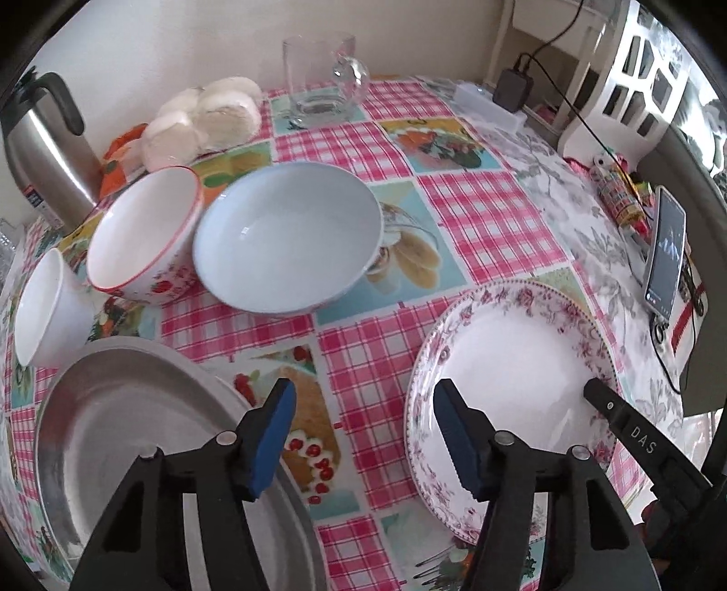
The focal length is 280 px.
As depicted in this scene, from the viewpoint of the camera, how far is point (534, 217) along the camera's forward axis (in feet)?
0.763

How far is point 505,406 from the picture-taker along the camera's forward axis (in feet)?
0.530

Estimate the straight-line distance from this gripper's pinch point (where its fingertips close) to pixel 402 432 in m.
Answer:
0.054

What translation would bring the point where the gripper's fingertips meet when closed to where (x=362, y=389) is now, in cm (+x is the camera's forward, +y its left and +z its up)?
(3.8, 0.0, -1.3)

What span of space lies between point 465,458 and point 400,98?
0.428m

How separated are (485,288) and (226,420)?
0.165 meters

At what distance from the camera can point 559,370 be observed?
170mm

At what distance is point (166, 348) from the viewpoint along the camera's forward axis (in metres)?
0.121

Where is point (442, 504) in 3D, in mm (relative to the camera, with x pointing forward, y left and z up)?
(129, -47, -111)

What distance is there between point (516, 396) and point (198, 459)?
18.5 centimetres

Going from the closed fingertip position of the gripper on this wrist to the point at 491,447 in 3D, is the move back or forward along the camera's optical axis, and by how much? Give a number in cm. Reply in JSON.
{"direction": "back", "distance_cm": 6.0}

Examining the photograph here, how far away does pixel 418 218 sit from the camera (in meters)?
0.221

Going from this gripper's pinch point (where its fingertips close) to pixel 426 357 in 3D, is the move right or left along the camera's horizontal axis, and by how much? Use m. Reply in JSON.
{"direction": "right", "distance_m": 0.037}

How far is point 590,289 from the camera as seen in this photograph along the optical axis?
8.07 inches

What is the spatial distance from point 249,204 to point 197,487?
0.550ft

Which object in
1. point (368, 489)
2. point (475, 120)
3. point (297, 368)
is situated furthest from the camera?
point (475, 120)

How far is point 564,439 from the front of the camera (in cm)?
15.1

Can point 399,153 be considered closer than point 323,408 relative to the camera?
No

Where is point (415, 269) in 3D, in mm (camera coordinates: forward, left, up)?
(202, -40, 32)

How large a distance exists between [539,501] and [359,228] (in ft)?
0.718

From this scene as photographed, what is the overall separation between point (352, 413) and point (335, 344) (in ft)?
0.149

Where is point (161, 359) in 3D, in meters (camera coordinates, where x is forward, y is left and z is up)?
(0.118, 0.105, -0.025)

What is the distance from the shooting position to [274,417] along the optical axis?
87 millimetres

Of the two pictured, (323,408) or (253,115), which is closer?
(323,408)

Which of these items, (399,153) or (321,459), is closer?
(321,459)

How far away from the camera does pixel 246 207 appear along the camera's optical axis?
0.167 meters

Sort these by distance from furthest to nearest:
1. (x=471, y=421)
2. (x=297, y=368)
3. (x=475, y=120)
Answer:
(x=475, y=120) → (x=297, y=368) → (x=471, y=421)
